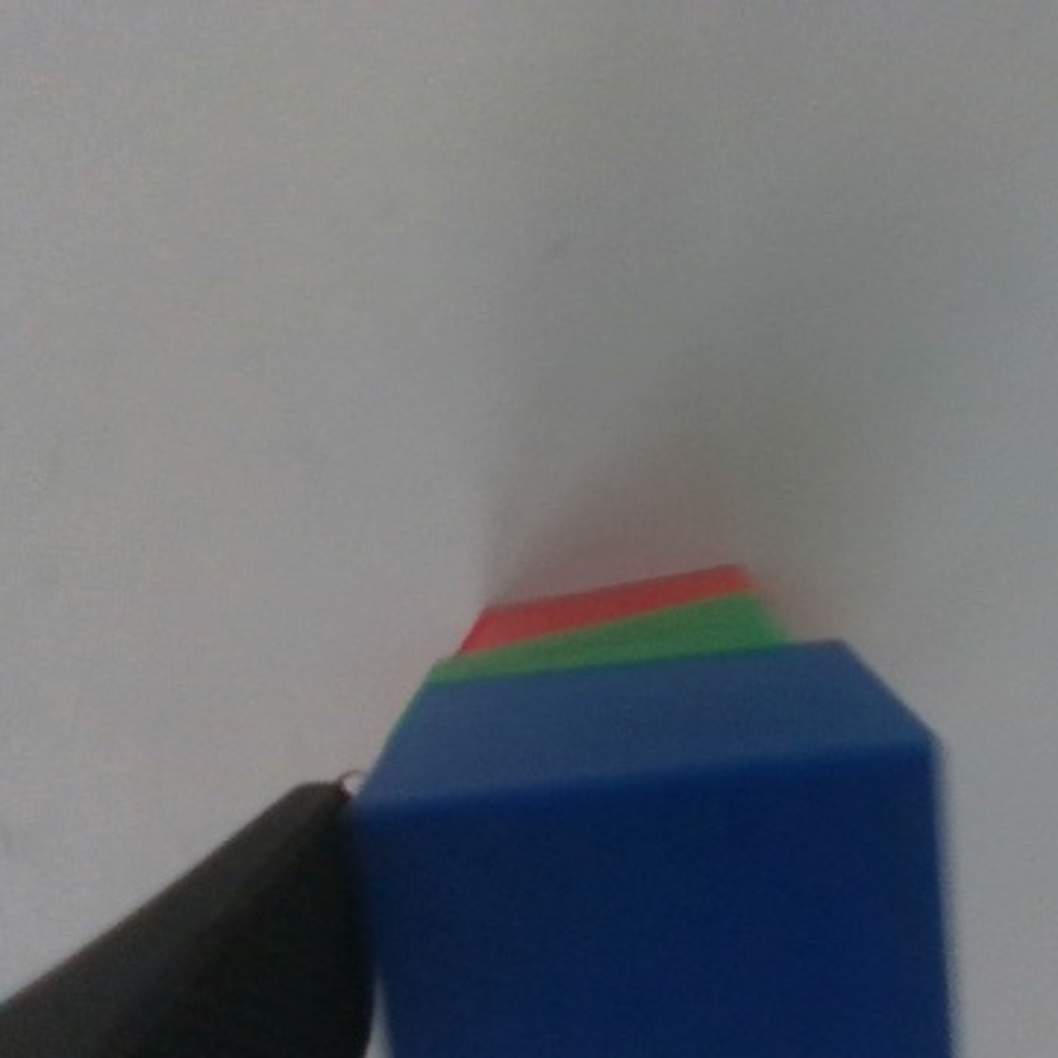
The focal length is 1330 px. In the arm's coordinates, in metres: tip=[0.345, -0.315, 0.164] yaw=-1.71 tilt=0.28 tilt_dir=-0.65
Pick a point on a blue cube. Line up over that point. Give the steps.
Blue cube: pixel (656, 865)
Spot straight below the gripper: (760, 850)
Offset right in the picture ≈ -0.010 m
Offset up in the picture ≈ 0.000 m
Picture right, in the arm's axes = (cos(yaw), sin(yaw)) = (cos(-1.71), sin(-1.71)) = (-0.139, -0.990)
Picture up, in the arm's axes = (-sin(yaw), cos(yaw)) = (0.990, -0.139)
Move = offset right · picture right + offset up · picture up = -0.010 · (-0.139, -0.990) + 0.000 · (0.990, -0.139) = (0.001, 0.010) m
New position = tip + move = (0.345, -0.315) + (0.001, 0.010) = (0.346, -0.305) m
Distance to move = √(0.001² + 0.010²) = 0.010 m
Lined up before the move (within 0.02 m)? 0.010 < 0.02, so yes
